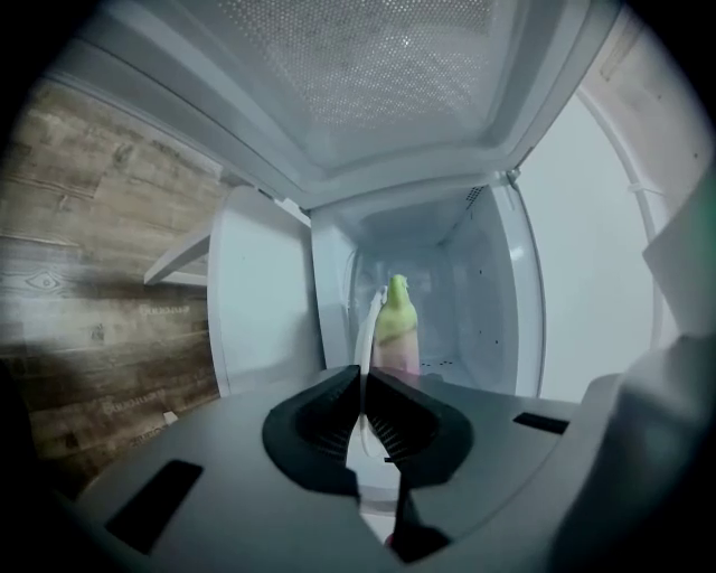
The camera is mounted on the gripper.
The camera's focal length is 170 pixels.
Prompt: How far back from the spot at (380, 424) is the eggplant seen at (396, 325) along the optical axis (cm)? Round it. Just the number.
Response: 3

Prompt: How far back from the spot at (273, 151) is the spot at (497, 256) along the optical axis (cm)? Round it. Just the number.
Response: 8

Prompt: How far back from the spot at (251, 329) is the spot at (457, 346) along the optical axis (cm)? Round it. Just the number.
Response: 25

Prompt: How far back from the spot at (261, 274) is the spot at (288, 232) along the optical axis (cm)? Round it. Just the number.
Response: 3

